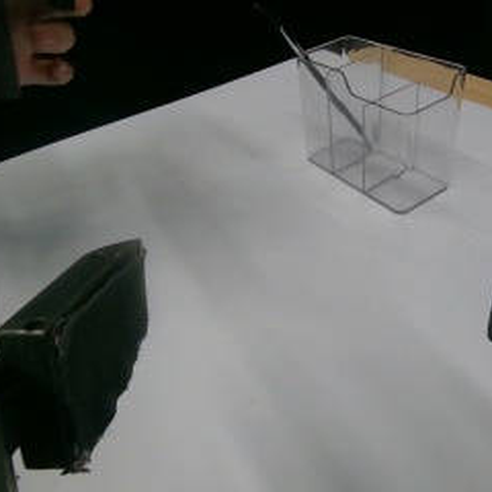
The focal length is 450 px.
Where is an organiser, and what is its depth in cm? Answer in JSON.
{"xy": [382, 91], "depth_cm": 37.9}
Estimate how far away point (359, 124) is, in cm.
33.9
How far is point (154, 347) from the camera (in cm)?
28.9
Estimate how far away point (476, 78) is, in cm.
56.4
